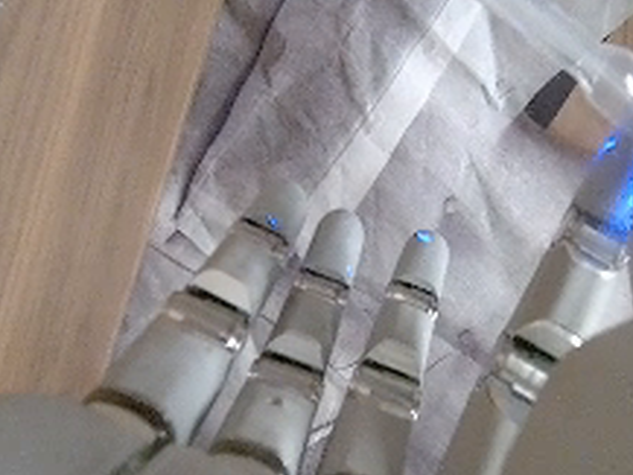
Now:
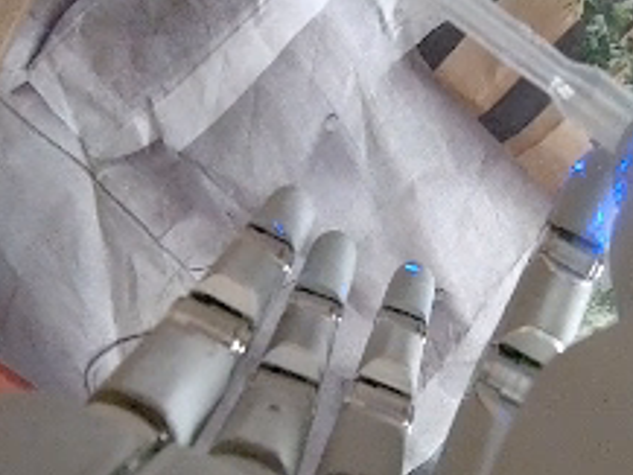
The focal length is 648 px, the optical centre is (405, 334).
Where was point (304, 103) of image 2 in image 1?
[422, 193]
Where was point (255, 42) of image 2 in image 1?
[368, 148]
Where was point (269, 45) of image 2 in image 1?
[381, 147]
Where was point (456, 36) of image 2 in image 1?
[564, 88]
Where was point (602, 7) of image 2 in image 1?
out of view
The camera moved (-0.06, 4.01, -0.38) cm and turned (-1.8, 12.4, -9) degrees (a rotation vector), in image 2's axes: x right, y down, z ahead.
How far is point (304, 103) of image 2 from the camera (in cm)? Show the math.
Match in image 1: (422, 193)
Lens distortion: small, but non-square pixels can throw off triangulation
Estimated depth: about 48.6 cm
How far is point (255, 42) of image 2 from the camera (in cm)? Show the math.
Match in image 1: (368, 148)
Lens distortion: small, but non-square pixels can throw off triangulation
Estimated depth: about 46.5 cm
